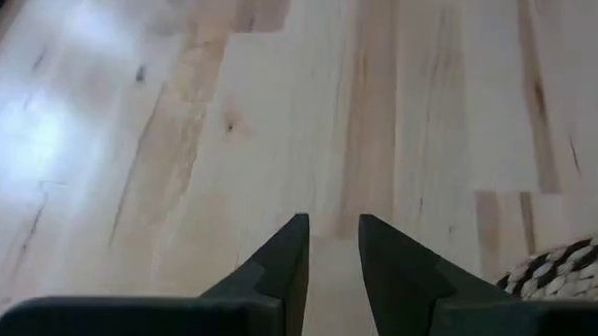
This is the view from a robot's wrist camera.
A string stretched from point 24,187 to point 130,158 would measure 9 cm.
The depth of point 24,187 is 25 cm.
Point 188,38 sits 28 cm from the camera.
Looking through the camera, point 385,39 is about 24 cm away.
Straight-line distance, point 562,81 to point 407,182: 12 cm.
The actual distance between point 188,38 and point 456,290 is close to 29 cm.
